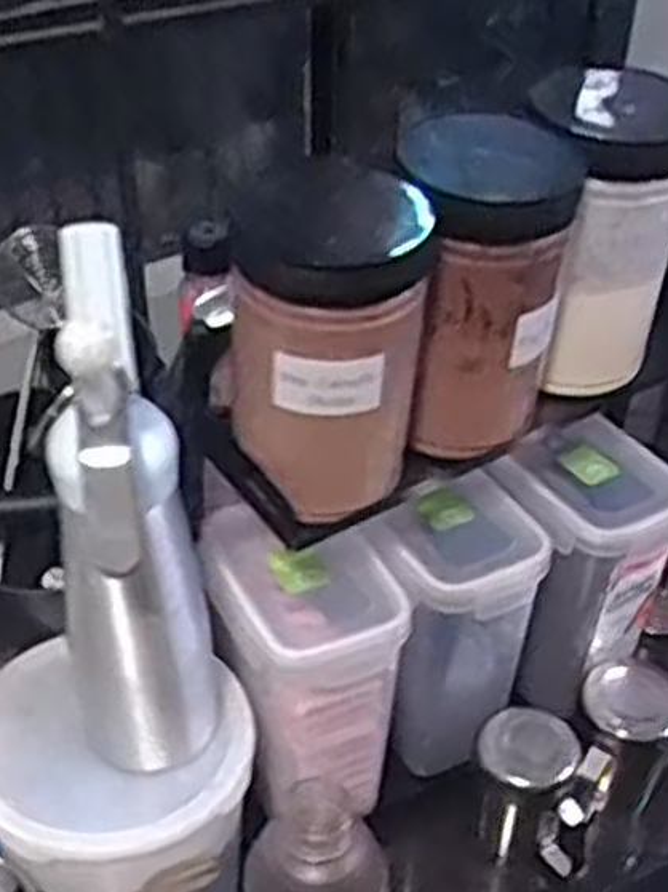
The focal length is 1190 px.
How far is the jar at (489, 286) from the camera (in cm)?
65.9
